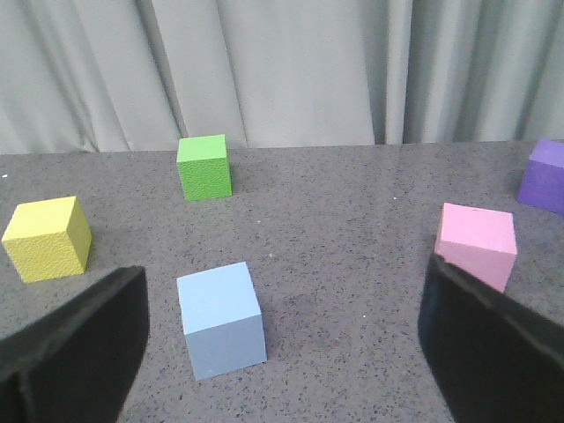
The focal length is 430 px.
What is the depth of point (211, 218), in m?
0.534
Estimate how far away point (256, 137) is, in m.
0.673
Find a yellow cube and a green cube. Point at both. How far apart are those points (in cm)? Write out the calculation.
Yellow cube: pixel (48, 239), depth ≈ 43.0 cm
Green cube: pixel (204, 166), depth ≈ 53.7 cm
Gap in the image plane ≈ 15.5 cm
Depth gap = 53.7 − 43.0 = 10.7 cm
Total distance = √(gap in the image plane² + depth gap²) = √(15.5² + 10.7²) = 18.8 cm
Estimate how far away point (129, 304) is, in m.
0.092
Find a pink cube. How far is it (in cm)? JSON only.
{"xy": [476, 242], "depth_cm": 38.7}
